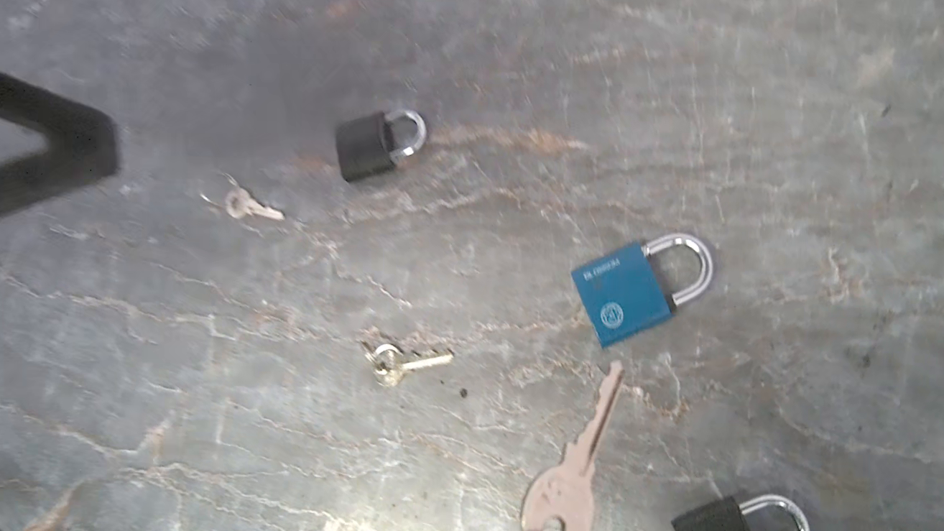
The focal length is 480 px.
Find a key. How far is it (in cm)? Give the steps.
Pixel: (386, 356)
Edges: (374, 367), (449, 351)
Apparent span = √((449 - 374)² + (367 - 351)²) = 77 px
True span ≈ 4.1 cm
Distance = focal length · true span / apparent span = 480 · 4.1 / 77 = 25.6 cm
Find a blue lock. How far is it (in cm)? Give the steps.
Pixel: (626, 302)
Edges: (631, 244), (664, 320)
Apparent span = √((664 - 631)² + (320 - 244)²) = 83 px
True span ≈ 3.6 cm
Distance = focal length · true span / apparent span = 480 · 3.6 / 83 = 20.8 cm
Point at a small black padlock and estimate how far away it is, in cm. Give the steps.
Pixel: (367, 149)
Edges: (337, 155), (426, 128)
Apparent span = √((426 - 337)² + (155 - 128)²) = 93 px
True span ≈ 5.1 cm
Distance = focal length · true span / apparent span = 480 · 5.1 / 93 = 26.3 cm
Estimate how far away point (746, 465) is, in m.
0.210
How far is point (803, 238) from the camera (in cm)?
22.5
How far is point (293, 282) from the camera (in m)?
0.270
